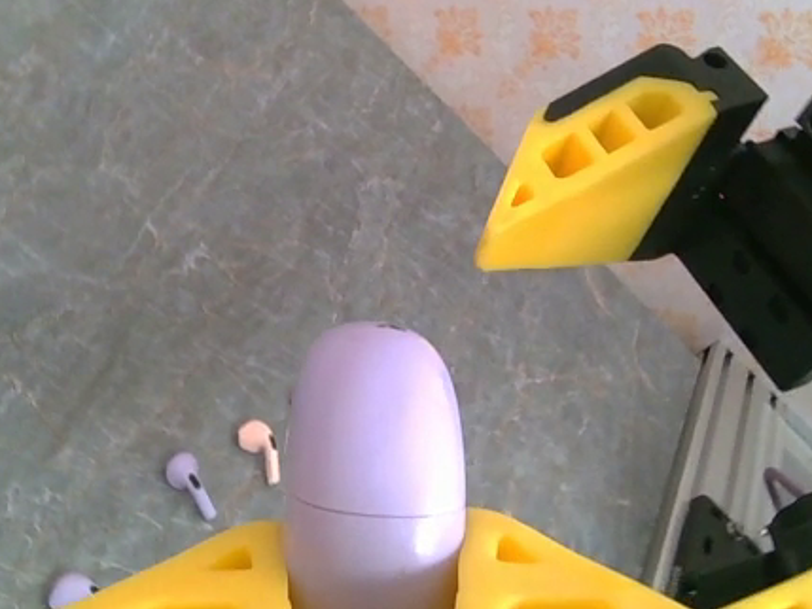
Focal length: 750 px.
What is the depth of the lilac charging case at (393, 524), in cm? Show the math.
Real span: about 1.9 cm
Edges: (284, 524), (464, 524)
Apparent span = 464 - 284 = 180 px
Distance = focal length * real span / apparent span = 750 * 1.9 / 180 = 7.9 cm
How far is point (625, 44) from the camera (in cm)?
64.1
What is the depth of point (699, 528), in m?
0.520
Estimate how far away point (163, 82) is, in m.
0.495
